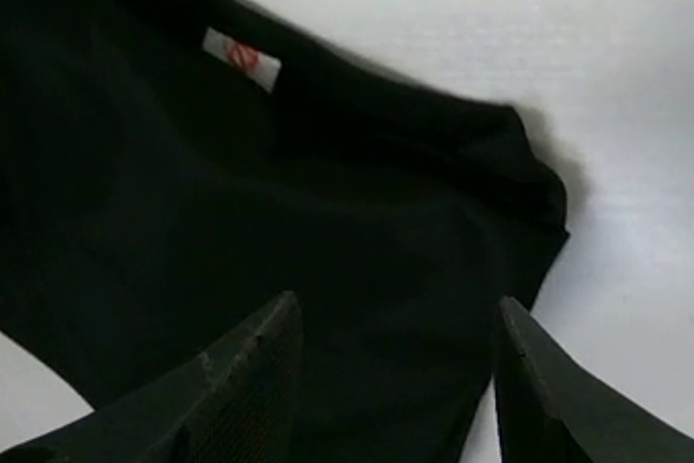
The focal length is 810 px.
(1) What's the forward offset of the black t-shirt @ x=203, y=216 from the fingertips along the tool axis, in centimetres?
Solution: 9.6 cm
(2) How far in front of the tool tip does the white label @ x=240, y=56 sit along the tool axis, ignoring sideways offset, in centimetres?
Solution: 13.5 cm
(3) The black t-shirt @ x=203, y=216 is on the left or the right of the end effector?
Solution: left
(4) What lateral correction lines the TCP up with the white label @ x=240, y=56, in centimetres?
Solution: 5.8 cm left
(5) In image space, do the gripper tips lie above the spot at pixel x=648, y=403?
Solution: yes
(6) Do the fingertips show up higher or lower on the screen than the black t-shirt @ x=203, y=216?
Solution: lower
